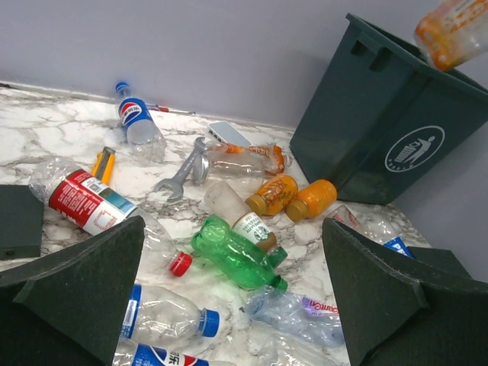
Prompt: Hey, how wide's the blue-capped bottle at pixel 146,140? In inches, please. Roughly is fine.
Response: Somewhere near 2 in.

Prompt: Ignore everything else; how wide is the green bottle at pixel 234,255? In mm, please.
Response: Maybe 58 mm.

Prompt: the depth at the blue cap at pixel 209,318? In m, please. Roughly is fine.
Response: Estimated at 0.35 m.

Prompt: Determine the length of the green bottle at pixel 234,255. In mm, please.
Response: Estimated 144 mm.

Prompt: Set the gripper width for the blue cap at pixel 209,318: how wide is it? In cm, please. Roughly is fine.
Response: Approximately 2 cm.

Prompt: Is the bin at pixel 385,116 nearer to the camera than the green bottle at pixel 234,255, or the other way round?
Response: The green bottle is nearer.

